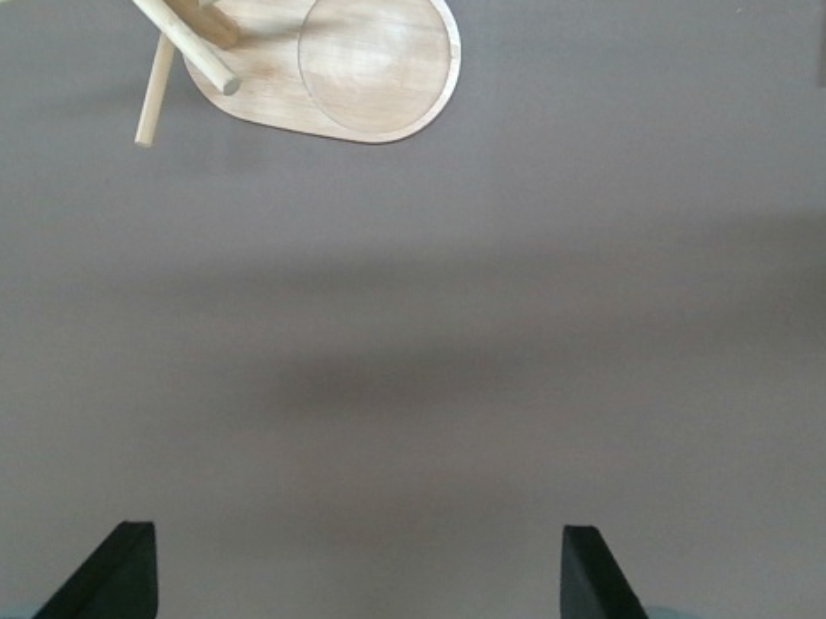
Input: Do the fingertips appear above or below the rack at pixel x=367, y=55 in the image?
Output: below
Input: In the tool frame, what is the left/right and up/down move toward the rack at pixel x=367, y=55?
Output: left by 20 millimetres / up by 200 millimetres
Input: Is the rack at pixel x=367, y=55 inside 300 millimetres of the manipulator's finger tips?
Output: no
